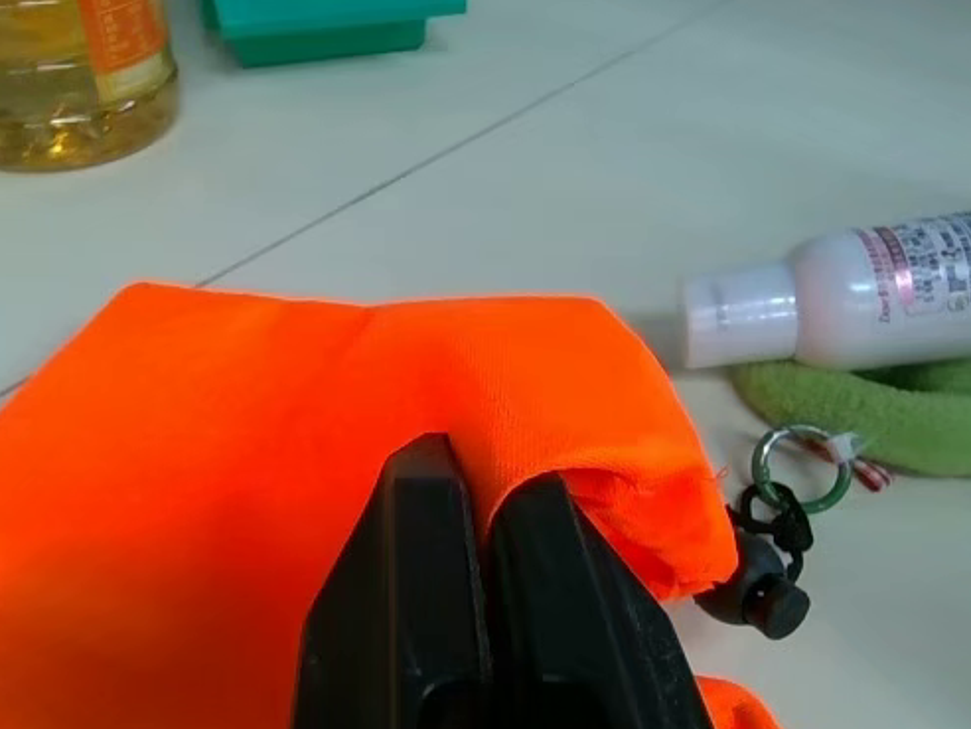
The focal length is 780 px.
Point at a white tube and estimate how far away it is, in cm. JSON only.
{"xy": [918, 291], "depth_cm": 18.8}
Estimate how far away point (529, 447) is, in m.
0.08
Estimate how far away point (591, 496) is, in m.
0.09
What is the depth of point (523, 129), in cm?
33.1
